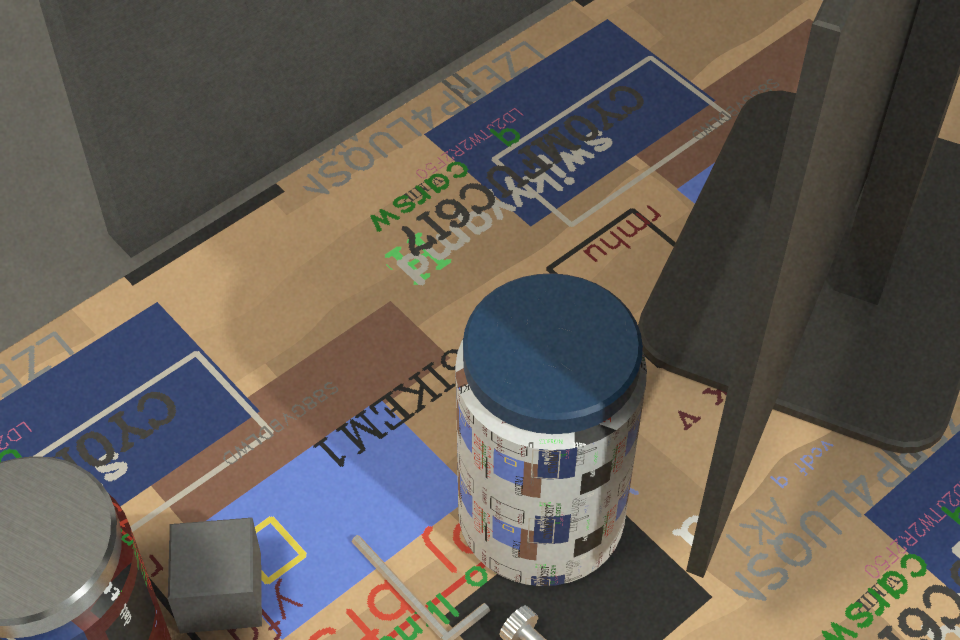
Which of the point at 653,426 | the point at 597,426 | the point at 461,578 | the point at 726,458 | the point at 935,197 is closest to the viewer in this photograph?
the point at 726,458

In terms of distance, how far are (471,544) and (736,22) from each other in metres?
0.416

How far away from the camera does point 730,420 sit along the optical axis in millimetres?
580

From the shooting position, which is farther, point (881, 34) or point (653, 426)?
point (653, 426)

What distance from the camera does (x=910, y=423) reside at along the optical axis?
2.645 ft

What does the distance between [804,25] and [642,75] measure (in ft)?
0.377

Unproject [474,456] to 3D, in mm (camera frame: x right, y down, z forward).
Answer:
(-2, 60, 691)

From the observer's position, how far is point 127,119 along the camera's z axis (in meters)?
1.776

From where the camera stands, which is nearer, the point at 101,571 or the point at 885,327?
the point at 101,571

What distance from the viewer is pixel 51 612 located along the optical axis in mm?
607

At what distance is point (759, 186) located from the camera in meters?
0.902

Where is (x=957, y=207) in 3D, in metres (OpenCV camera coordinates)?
(0.272, -0.064, 0.893)

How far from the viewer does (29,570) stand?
0.617 metres

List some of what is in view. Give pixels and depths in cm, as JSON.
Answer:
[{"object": "hex key", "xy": [415, 600], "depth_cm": 75.2}]

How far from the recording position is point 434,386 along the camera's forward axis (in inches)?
32.74

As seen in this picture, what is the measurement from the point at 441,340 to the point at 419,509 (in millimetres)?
105

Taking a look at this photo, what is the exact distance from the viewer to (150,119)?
1.802 meters

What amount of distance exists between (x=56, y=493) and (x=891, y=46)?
38.5 centimetres
